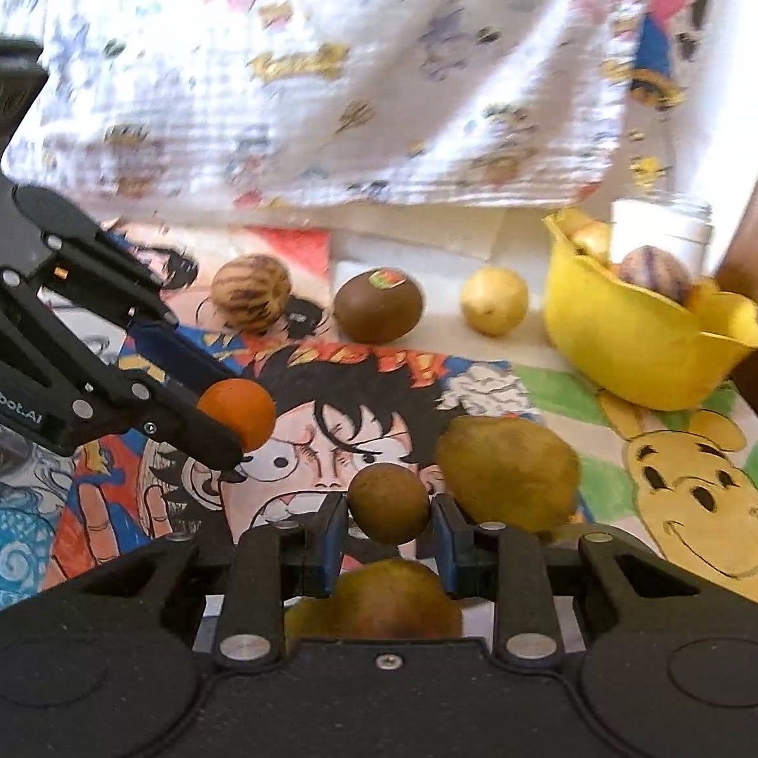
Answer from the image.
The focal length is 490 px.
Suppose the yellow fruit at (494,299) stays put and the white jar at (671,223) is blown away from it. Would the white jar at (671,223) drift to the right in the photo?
yes

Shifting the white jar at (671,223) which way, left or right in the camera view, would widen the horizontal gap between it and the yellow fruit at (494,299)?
right

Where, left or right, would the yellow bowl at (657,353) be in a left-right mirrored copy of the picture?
left

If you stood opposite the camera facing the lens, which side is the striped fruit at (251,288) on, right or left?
right

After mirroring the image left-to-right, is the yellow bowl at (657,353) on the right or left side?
left

